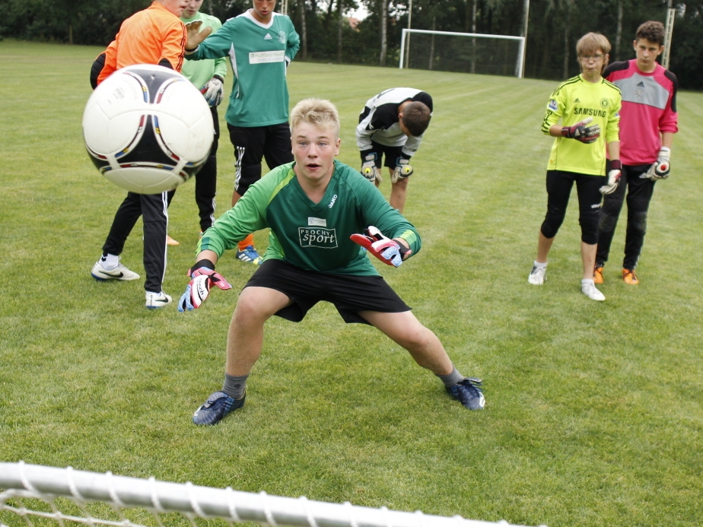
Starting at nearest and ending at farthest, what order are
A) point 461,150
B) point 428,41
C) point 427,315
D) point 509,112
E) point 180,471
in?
point 180,471
point 427,315
point 461,150
point 509,112
point 428,41

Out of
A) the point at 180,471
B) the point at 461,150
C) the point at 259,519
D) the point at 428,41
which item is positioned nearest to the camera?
the point at 259,519

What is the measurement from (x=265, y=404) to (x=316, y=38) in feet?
167

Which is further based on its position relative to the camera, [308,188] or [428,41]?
[428,41]

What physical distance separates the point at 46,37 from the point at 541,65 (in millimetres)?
33917

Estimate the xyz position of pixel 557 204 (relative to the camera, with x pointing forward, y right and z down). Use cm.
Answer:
(598, 173, -49)

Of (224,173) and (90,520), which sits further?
(224,173)

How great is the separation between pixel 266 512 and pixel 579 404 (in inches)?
116

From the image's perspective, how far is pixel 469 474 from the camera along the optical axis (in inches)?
132

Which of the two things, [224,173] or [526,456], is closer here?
[526,456]

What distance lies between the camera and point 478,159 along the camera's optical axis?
41.3ft

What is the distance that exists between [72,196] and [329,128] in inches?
222

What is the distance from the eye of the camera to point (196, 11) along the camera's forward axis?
587 centimetres

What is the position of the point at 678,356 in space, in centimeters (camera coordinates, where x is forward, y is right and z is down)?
(485, 226, 64)

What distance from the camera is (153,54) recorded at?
183 inches

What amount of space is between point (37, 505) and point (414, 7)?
5221 centimetres

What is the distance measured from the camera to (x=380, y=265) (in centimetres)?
655

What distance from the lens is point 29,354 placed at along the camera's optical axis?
4.44 m

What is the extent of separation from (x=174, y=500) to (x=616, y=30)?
172ft

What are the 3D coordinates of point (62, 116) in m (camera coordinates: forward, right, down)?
(13.52, -5.23, -2.67)

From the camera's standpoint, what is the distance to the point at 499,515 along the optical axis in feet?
9.94

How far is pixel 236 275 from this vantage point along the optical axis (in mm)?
6053

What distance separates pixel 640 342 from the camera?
5.07m
